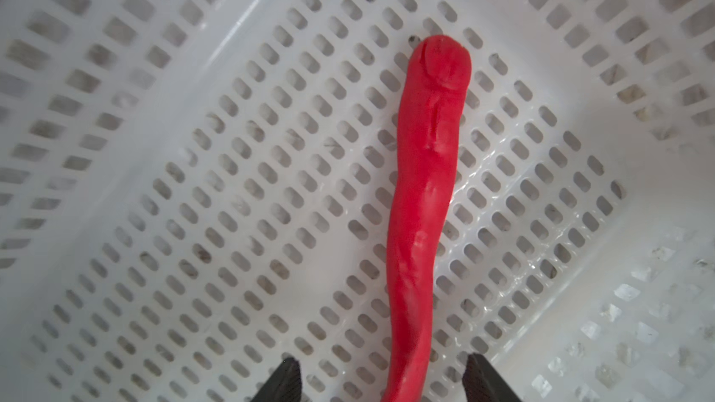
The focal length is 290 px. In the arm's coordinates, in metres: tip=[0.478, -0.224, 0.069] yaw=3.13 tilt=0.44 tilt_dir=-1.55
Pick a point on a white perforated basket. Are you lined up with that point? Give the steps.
White perforated basket: at (193, 77)
Going straight down, the gripper lands at: (380, 318)
Offset right in the picture ≈ -0.082 m
Offset up in the picture ≈ 0.107 m
Picture right, in the arm's axes = (cos(yaw), sin(yaw)) = (cos(3.13), sin(3.13)) = (-1.000, 0.012)
Picture up, in the arm's axes = (-sin(yaw), cos(yaw)) = (-0.012, -1.000)
Move = offset right × picture right + offset up × picture up = -0.082 × (-1.000, 0.012) + 0.107 × (-0.012, -1.000) = (0.081, -0.108) m
Goal = tip + move = (0.478, -0.224) + (0.081, -0.108) = (0.559, -0.332) m
Distance to move = √(0.081² + (-0.108)²) = 0.135 m
Lined up (within 0.02 m)? 0.135 ≥ 0.02, so no
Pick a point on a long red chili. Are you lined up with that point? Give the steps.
Long red chili: at (439, 70)
Going straight down, the gripper lands at: (380, 318)
Offset right in the picture ≈ 0.024 m
Offset up in the picture ≈ 0.101 m
Picture right, in the arm's axes = (cos(yaw), sin(yaw)) = (cos(3.13), sin(3.13)) = (-1.000, 0.012)
Picture up, in the arm's axes = (-sin(yaw), cos(yaw)) = (-0.012, -1.000)
Move = offset right × picture right + offset up × picture up = 0.024 × (-1.000, 0.012) + 0.101 × (-0.012, -1.000) = (-0.025, -0.101) m
Goal = tip + move = (0.478, -0.224) + (-0.025, -0.101) = (0.453, -0.325) m
Distance to move = √((-0.025)² + (-0.101)²) = 0.104 m
Lined up (within 0.02 m)? 0.104 ≥ 0.02, so no
